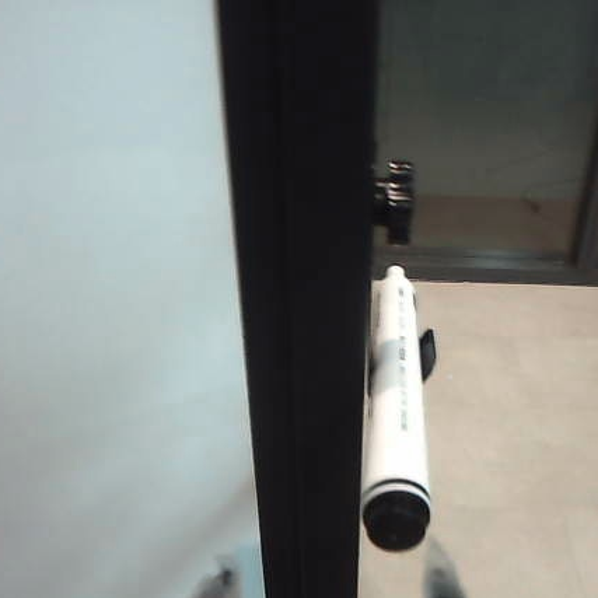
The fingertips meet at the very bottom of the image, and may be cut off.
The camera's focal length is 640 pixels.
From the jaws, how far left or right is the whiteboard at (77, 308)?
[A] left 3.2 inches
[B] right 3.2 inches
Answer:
[A]
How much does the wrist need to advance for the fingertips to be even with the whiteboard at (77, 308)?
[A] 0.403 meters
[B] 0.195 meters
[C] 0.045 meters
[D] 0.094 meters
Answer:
[D]
